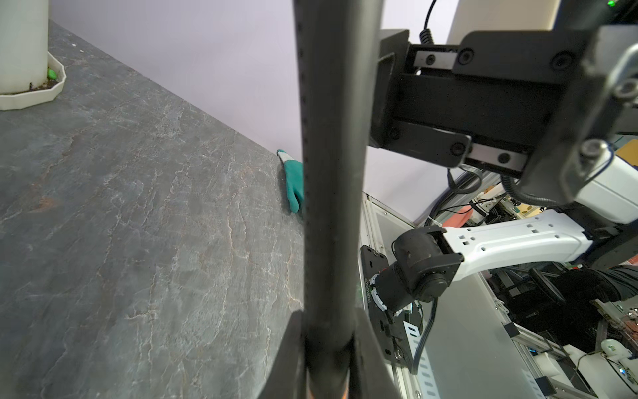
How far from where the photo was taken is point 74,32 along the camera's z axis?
1.319 ft

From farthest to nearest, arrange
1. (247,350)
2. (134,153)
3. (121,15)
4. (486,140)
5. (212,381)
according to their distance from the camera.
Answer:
1. (121,15)
2. (134,153)
3. (247,350)
4. (212,381)
5. (486,140)

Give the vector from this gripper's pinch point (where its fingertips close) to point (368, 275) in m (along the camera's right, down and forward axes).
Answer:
(0.085, 0.084, 0.317)

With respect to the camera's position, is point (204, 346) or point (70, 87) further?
point (70, 87)

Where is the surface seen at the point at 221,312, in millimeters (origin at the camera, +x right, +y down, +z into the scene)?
(-107, 116, 240)

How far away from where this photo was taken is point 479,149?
110 mm

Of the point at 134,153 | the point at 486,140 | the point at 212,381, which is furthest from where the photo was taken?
the point at 134,153

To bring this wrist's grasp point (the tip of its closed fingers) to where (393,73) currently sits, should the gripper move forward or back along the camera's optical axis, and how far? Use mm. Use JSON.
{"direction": "forward", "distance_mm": 22}

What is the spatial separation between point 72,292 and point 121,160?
165 mm

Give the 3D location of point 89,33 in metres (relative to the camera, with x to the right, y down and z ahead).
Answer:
(-0.423, -0.278, 0.407)

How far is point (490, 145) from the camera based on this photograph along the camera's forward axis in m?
0.110

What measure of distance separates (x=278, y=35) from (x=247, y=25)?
0.189 feet

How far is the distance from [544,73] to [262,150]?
47.2cm

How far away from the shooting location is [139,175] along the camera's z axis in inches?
11.42

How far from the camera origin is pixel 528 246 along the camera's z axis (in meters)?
0.302

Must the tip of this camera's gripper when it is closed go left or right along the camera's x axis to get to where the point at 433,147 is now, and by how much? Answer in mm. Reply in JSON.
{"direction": "right", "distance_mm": 58}

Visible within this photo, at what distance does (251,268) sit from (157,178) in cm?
17.0

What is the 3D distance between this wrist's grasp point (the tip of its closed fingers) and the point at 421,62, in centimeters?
13.5

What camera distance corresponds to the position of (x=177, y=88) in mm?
456

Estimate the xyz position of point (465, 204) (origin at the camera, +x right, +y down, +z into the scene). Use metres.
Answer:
(0.436, 0.022, 0.682)

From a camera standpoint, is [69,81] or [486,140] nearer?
[486,140]

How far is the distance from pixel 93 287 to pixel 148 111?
29.1 cm

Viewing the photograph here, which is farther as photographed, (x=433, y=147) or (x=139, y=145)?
(x=139, y=145)

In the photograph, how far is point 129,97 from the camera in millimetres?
370

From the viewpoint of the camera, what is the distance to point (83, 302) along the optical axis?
185mm

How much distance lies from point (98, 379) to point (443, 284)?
0.342 metres

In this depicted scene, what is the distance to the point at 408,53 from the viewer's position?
0.412ft
